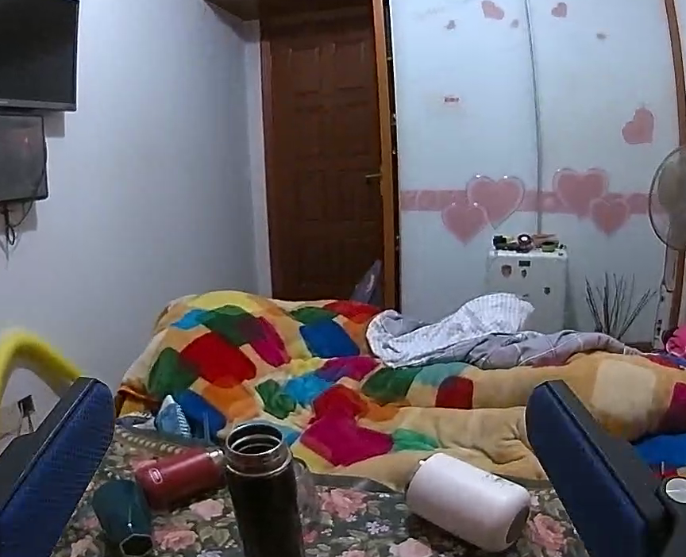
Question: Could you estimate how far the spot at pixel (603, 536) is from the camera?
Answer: The spot at pixel (603, 536) sits 0.08 m from the camera.

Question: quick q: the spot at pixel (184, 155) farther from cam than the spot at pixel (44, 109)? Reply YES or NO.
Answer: YES

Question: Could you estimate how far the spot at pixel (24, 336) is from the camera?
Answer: From where the picture was taken, the spot at pixel (24, 336) is about 1.38 m away.

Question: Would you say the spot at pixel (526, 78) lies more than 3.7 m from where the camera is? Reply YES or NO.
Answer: NO

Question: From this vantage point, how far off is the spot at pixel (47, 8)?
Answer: The distance from the camera to the spot at pixel (47, 8) comes out to 1.29 m.

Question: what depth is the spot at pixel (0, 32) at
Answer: The photo places the spot at pixel (0, 32) at a depth of 1.12 m.

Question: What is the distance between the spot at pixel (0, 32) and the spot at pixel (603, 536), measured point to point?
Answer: A straight line from the spot at pixel (0, 32) to the spot at pixel (603, 536) would be 1.73 m long.

